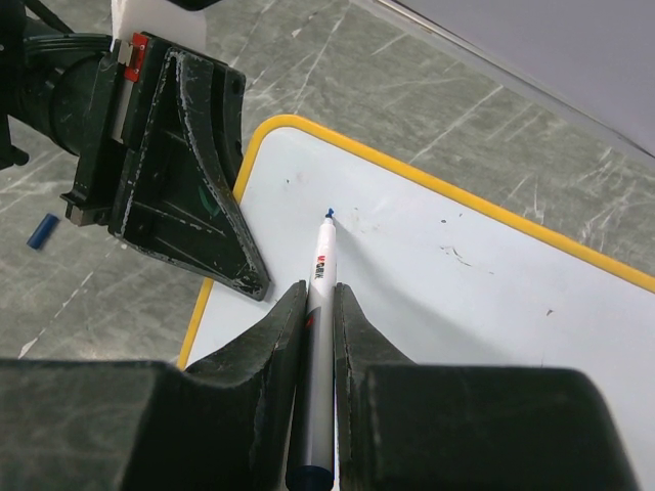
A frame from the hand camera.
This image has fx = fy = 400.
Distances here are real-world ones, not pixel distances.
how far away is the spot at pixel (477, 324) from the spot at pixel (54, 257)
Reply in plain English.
I'd say 45.9 centimeters.
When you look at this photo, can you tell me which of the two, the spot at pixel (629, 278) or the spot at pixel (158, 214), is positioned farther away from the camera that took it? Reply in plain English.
The spot at pixel (158, 214).
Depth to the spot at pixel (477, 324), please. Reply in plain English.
19.0 centimeters, roughly.
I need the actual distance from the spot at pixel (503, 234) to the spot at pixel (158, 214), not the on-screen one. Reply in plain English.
Just about 16.6 centimeters.
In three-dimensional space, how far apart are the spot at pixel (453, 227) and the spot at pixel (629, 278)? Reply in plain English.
Roughly 7.7 centimeters.
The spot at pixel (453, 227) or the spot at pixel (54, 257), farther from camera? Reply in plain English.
The spot at pixel (54, 257), it's more distant.
